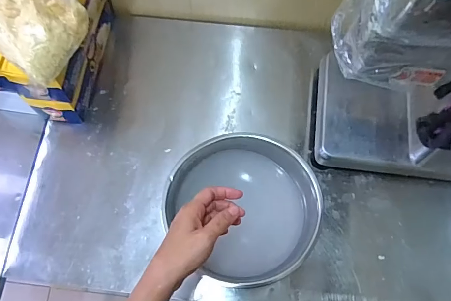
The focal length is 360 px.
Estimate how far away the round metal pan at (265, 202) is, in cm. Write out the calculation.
Edge pixels: (162, 210), (322, 210)
Physical size: about 28.5 cm
Apparent size = 322 - 162 = 160 px
Distance from the camera = focal length * physical size / apparent size = 360 * 28.5 / 160 = 64.1 cm
